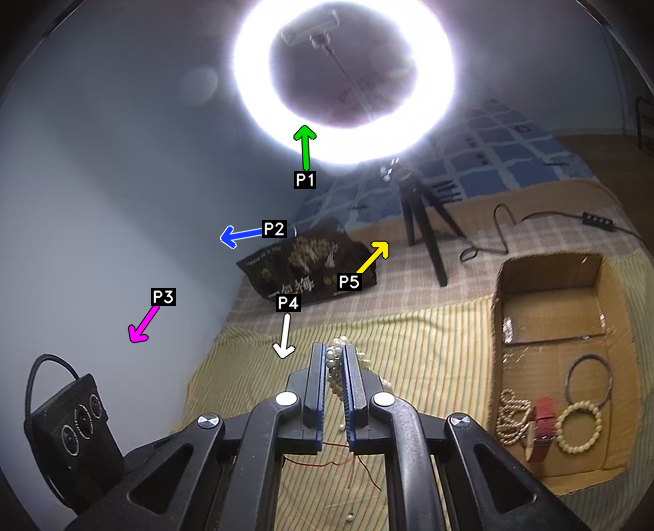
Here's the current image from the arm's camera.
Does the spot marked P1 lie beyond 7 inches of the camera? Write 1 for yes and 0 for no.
1
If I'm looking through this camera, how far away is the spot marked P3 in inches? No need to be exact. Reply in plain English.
About 17 inches from the camera.
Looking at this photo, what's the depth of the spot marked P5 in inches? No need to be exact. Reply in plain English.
Approximately 20 inches.
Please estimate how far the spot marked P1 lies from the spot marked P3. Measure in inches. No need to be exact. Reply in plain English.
Approximately 21 inches.
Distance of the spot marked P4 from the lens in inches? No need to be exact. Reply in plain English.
It's 18 inches away.
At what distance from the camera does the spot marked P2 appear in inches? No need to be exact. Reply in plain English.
Approximately 27 inches.
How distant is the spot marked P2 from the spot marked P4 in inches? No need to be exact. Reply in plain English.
Approximately 16 inches.
